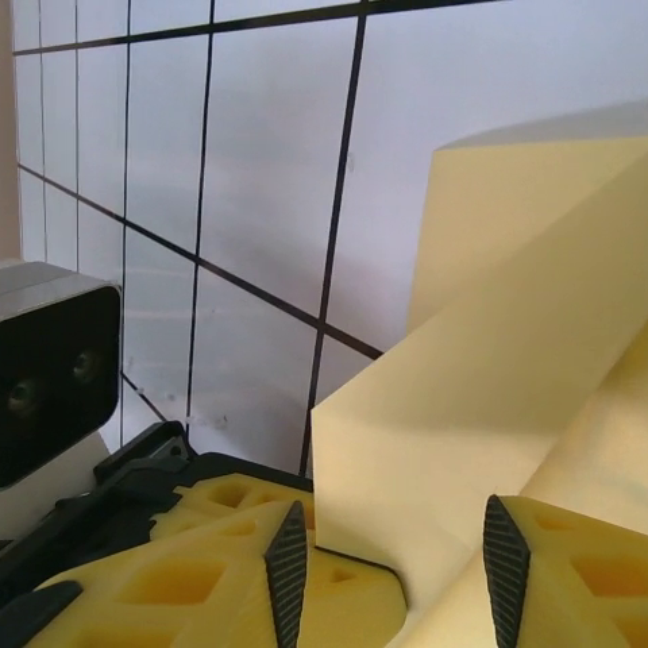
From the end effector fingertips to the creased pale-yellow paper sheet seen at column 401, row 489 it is 4 centimetres.
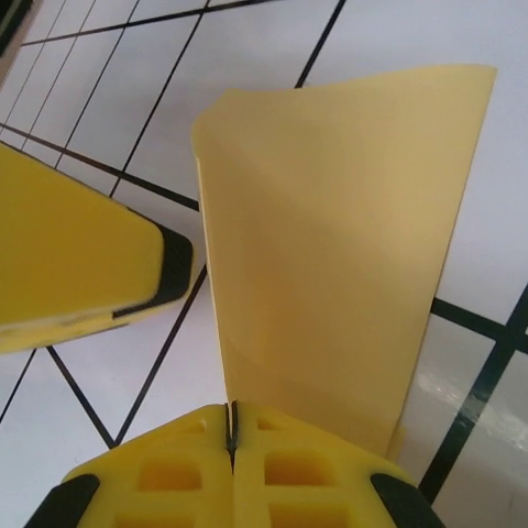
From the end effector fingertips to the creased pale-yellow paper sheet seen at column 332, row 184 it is 8 centimetres.
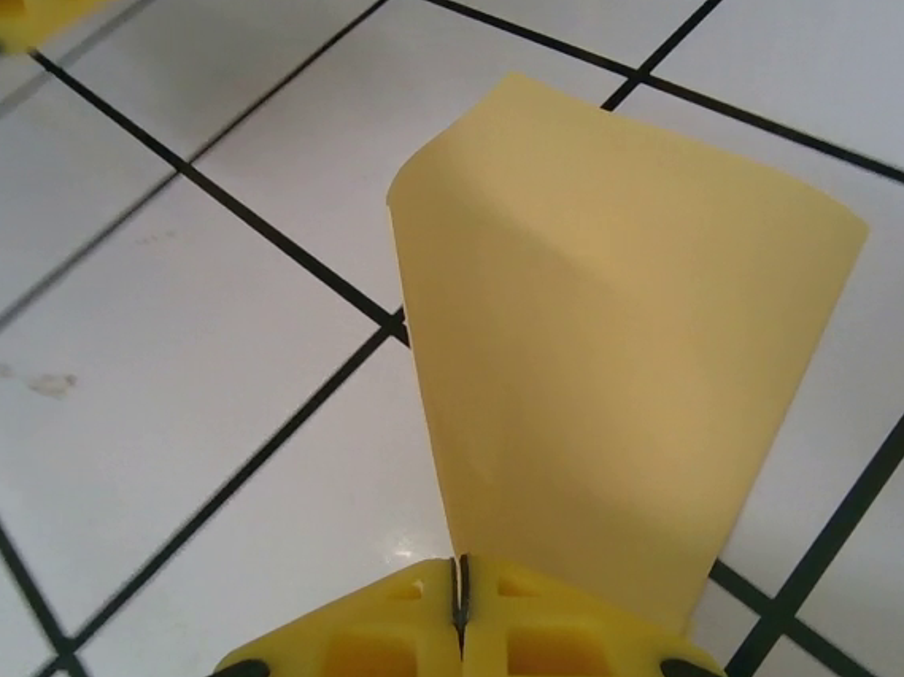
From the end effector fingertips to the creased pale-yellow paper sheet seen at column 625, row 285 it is 8 centimetres.
